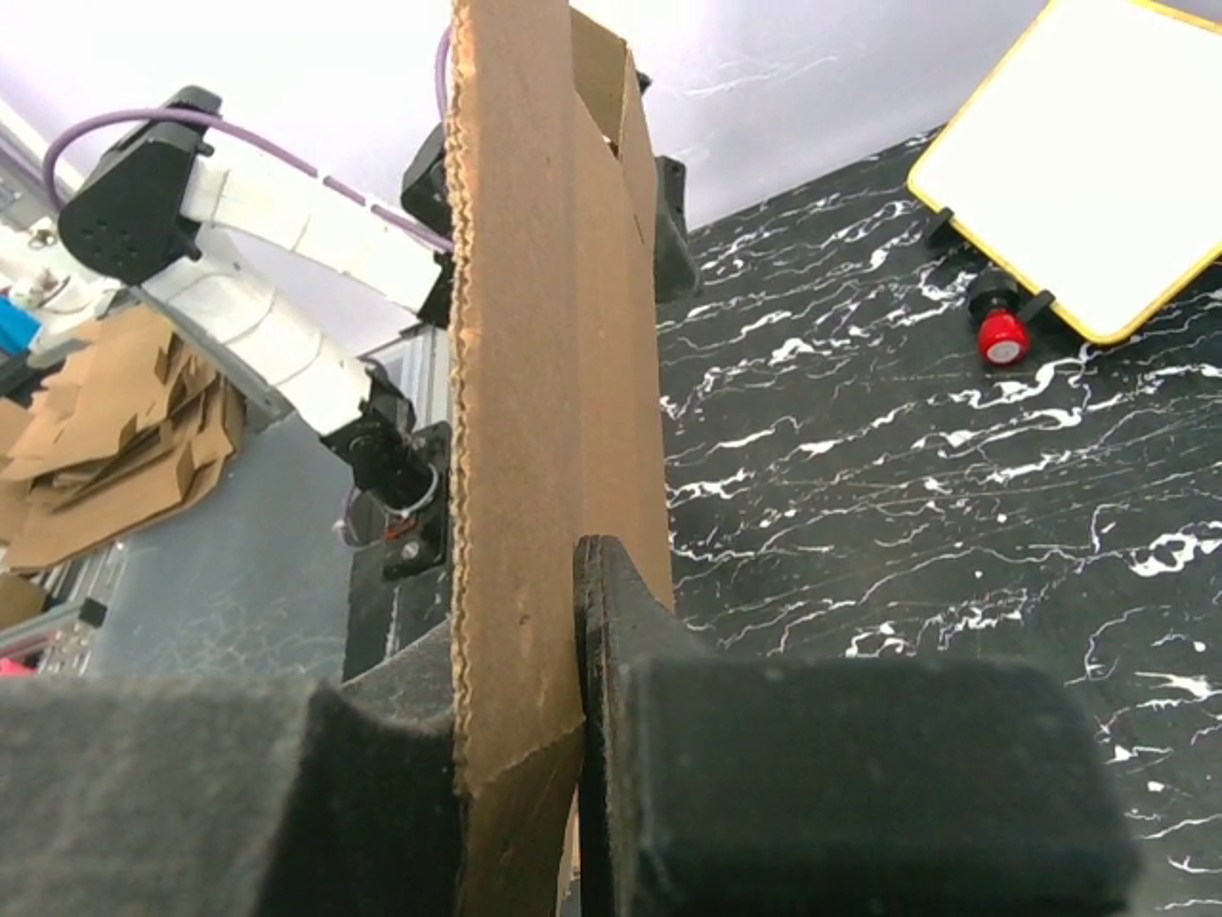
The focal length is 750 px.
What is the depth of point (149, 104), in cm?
77.6
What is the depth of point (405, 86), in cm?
78.7
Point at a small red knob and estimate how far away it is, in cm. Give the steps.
Position in the image: (1003, 342)
Edges: (1003, 310), (1003, 363)
Span in the image = 363 - 310 = 53 px
Real span ≈ 4.3 cm
Distance from the camera = focal length · real span / span in the image = 750 · 4.3 / 53 = 60.8 cm
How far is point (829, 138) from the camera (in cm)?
87.2
